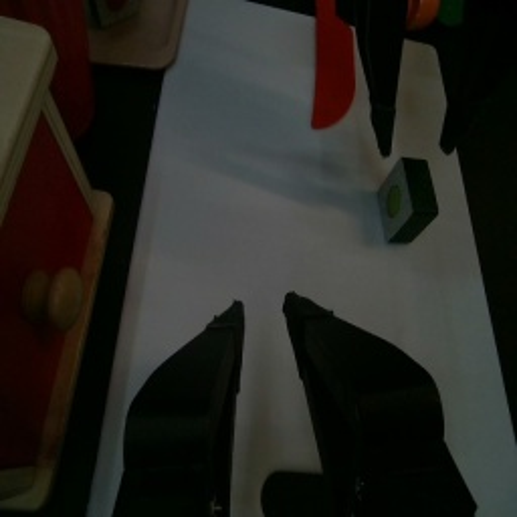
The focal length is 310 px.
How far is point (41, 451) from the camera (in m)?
0.171
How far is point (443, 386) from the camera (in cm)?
22.1
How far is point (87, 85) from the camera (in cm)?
22.6
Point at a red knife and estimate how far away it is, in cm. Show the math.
Pixel: (330, 73)
Edges: (315, 64), (354, 65)
Size in the image = sqrt((354 - 315)**2 + (65 - 64)**2) = 39 px
Actual size ~ 3.9 cm
Distance = focal length * actual size / size in the image = 310 * 3.9 / 39 = 31.0 cm
